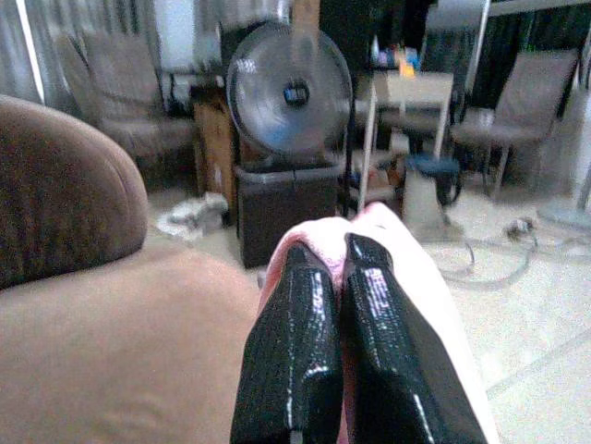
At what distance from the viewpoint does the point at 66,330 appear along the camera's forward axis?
470 millimetres

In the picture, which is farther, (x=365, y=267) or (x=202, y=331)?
(x=202, y=331)

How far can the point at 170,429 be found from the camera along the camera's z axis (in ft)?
1.134

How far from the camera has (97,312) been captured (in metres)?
0.508

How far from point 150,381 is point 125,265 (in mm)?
312

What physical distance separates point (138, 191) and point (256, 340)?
727mm

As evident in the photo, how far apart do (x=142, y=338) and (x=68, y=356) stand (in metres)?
0.077

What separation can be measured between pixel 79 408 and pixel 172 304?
0.180 metres

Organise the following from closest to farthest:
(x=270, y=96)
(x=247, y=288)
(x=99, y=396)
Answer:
(x=99, y=396), (x=247, y=288), (x=270, y=96)

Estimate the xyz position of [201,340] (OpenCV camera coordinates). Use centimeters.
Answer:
(-11.5, 14.6, 46.0)

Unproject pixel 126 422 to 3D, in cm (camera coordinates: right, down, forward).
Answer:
(-15.5, 18.5, 34.7)

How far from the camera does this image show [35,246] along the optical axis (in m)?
0.611

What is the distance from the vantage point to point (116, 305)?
0.522m

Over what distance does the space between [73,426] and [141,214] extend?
17.91 inches

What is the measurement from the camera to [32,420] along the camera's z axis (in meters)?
0.349

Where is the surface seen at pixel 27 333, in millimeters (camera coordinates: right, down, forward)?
(-332, 138, 467)

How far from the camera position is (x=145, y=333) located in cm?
46.2

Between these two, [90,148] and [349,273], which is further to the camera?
[90,148]

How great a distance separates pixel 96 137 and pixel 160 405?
503 mm

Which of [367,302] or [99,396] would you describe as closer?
[367,302]

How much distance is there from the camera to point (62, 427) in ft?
1.116

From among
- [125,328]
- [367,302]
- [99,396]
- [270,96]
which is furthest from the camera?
[270,96]

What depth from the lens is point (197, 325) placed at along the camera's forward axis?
1.599 feet
